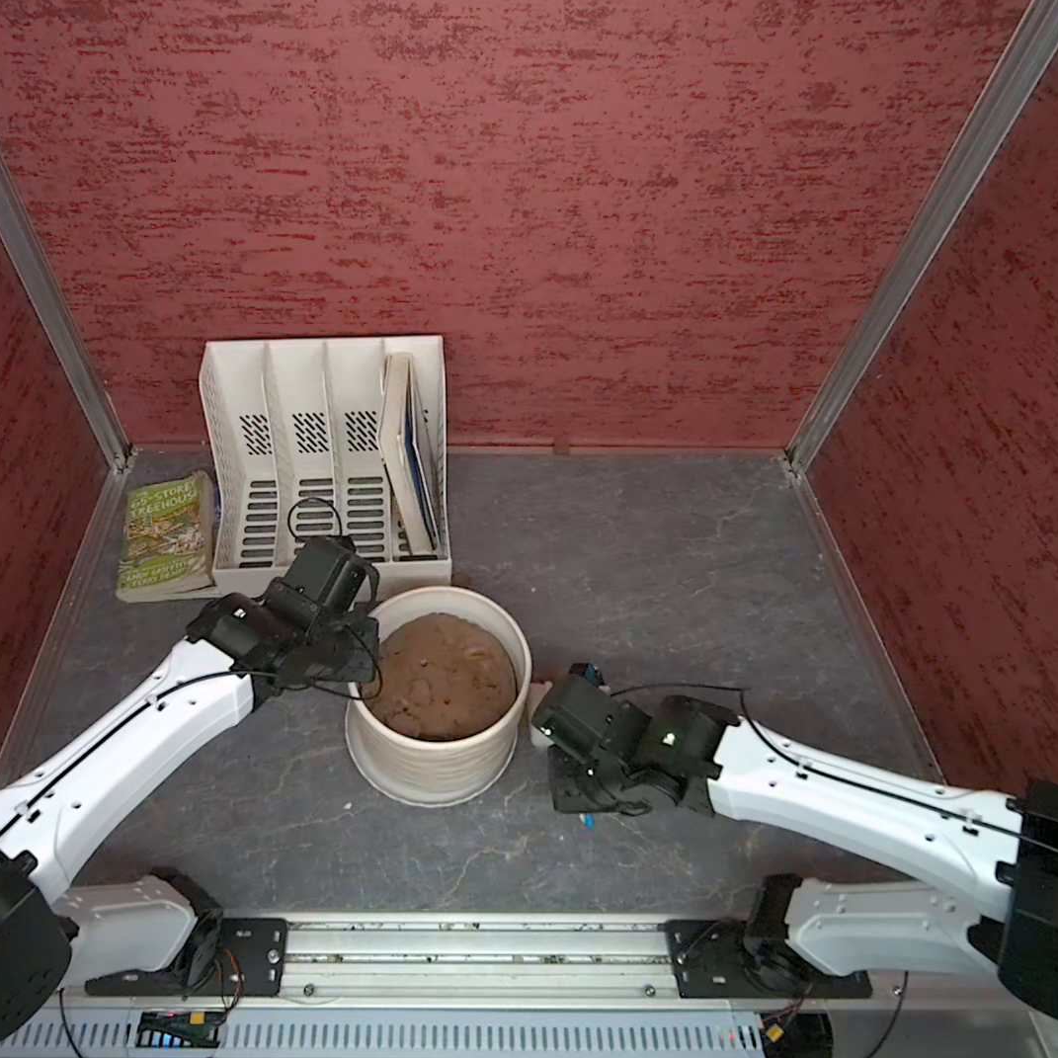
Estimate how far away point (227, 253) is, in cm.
98.5
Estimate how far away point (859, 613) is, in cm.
110.2
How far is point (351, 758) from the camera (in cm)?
87.5
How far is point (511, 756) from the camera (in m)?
0.874
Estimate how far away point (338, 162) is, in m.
0.887
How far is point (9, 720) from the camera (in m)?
0.971
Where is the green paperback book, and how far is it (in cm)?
(167, 537), 106.5 cm
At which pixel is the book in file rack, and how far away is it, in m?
(406, 429), 0.916 m
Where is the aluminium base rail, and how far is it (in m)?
(326, 963), 0.767 m
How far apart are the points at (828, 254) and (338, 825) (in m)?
0.995
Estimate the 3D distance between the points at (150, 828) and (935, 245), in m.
1.238
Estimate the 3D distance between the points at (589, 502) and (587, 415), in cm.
15.7
